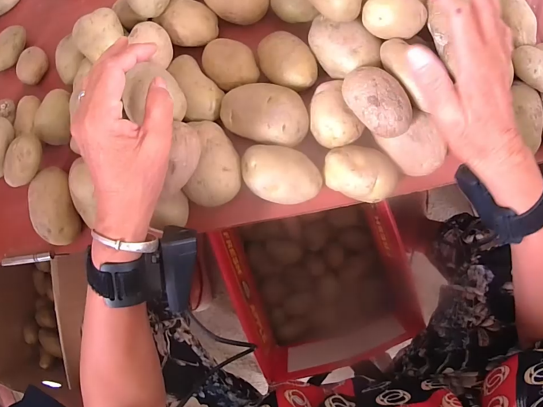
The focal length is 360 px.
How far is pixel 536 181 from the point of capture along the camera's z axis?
0.687 ft

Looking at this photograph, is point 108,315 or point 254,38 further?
point 254,38

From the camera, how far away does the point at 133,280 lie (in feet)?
0.797

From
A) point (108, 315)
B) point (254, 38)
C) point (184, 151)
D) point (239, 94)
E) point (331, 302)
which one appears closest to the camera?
point (108, 315)

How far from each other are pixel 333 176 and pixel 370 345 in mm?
334

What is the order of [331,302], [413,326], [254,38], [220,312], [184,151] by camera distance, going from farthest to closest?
[220,312] > [331,302] > [413,326] > [254,38] > [184,151]

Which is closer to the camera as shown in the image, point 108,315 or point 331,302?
point 108,315

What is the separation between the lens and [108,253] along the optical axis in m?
0.235

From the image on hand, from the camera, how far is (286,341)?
2.195 ft

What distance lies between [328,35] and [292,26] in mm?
57

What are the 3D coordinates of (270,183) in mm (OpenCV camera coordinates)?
(-1, -18, 312)

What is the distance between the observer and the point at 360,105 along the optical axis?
0.278m

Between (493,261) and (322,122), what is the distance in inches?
9.27

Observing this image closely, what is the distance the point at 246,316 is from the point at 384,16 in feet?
1.451

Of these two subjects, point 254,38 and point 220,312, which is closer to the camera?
point 254,38

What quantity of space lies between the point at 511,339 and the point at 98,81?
16.83 inches

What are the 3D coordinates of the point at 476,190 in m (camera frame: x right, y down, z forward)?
(0.175, -0.010, 0.266)

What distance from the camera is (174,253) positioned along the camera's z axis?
269 mm

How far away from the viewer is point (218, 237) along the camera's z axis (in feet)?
1.731

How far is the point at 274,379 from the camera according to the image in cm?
51.9

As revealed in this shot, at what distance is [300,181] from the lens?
309 millimetres

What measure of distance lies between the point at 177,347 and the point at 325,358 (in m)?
0.266

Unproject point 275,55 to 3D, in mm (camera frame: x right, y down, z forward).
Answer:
(2, -142, 321)
